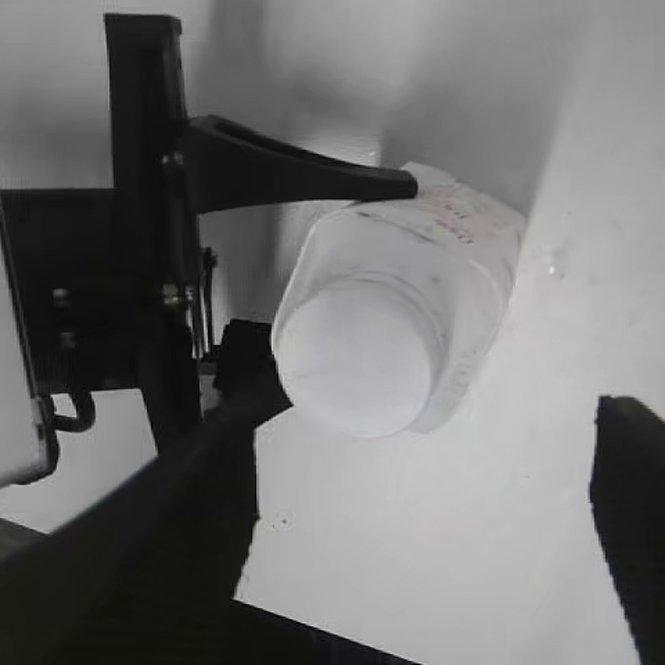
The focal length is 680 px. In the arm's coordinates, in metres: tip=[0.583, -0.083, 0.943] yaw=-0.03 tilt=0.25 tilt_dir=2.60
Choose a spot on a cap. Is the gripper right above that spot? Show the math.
Cap: pixel (358, 353)
Where the gripper would land: (473, 333)
Offset right in the picture ≈ -0.025 m
Offset up in the picture ≈ 0.001 m
Picture right, in the arm's axes = (cos(yaw), sin(yaw)) = (cos(-0.03), sin(-0.03)) = (1.000, -0.030)
Picture up, in the arm's axes = (-sin(yaw), cos(yaw)) = (0.030, 1.000)
Move = offset right · picture right + offset up · picture up = -0.025 · (1.000, -0.030) + 0.001 · (0.030, 1.000) = (-0.025, 0.002) m
Target = tip + move = (0.583, -0.083) + (-0.025, 0.002) = (0.558, -0.081) m
Distance to move = √((-0.025)² + 0.002²) = 0.025 m
Lined up (within 0.02 m)? 0.025 ≥ 0.02, so no
